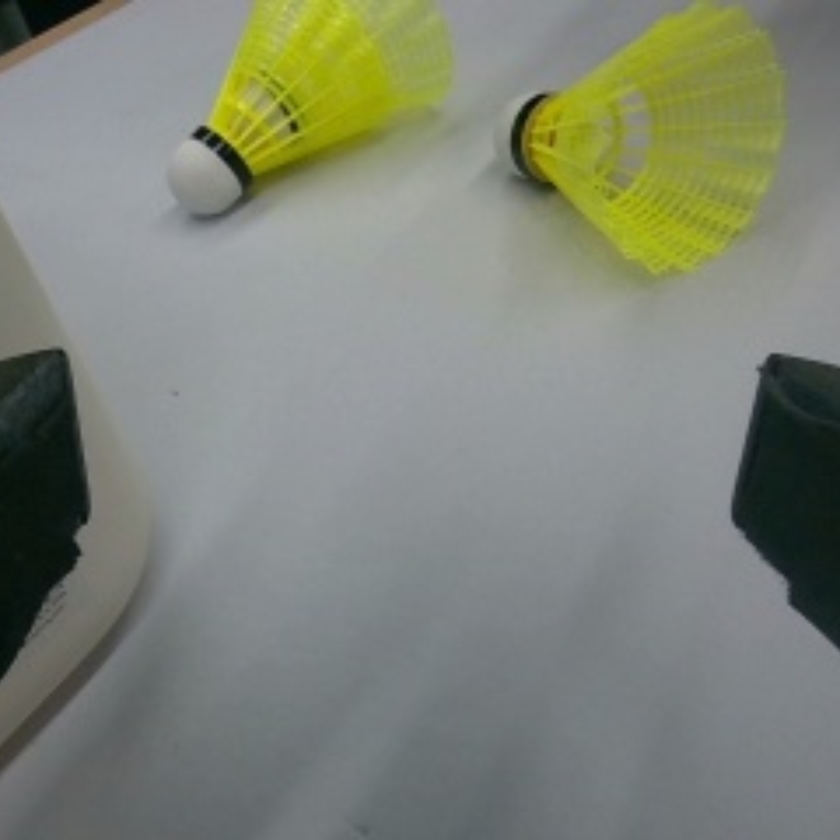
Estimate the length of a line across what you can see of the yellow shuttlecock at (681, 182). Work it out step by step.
Actual span ≈ 6.2 cm
Endpoints: (612, 59), (720, 251)
Span in the image = sqrt((720 - 612)^2 + (251 - 59)^2) = 220 px
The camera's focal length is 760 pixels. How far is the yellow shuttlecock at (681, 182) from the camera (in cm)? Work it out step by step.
Distance = focal length * actual span / span in the image = 760 * 6.2 / 220 = 21.4 cm
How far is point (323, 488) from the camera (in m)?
0.18
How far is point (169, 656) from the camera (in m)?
0.15
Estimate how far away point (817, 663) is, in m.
0.13
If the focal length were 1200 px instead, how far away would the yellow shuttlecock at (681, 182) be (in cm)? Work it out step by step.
Distance = focal length * actual span / span in the image = 1200 * 6.2 / 220 = 33.8 cm
